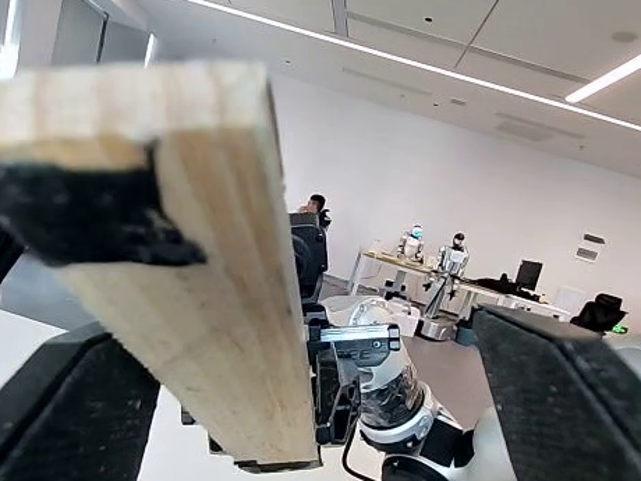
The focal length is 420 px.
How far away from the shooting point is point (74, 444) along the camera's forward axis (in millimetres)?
59

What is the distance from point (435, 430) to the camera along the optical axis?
358 millimetres

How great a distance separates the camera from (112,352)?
0.069 metres

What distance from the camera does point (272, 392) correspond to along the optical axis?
8.5cm

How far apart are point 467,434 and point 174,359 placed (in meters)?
0.367

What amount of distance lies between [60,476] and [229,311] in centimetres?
3.3

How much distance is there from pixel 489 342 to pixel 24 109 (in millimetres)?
87

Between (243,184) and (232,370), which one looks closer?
(243,184)

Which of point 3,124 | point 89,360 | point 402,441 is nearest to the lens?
point 3,124

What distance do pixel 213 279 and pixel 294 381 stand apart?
40 millimetres

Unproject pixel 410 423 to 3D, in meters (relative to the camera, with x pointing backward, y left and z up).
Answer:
(-0.352, -0.078, -0.158)

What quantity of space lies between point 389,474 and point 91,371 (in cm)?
36.5

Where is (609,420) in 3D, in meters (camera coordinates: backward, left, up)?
(-0.055, -0.038, -0.024)

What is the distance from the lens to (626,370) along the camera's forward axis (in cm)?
6.3

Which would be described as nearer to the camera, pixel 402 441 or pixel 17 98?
pixel 17 98

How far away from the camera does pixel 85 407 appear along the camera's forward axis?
0.062 m

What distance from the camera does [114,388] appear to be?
69mm

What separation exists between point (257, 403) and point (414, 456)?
0.323 meters

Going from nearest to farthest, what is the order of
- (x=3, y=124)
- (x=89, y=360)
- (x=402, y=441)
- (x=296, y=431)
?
(x=3, y=124) < (x=89, y=360) < (x=296, y=431) < (x=402, y=441)

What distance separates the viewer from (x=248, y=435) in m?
0.102

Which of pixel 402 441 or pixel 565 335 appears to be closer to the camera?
pixel 565 335

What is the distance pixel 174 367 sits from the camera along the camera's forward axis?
7.1 cm

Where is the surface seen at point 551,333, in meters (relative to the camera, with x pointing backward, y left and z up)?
(-0.071, -0.039, -0.016)
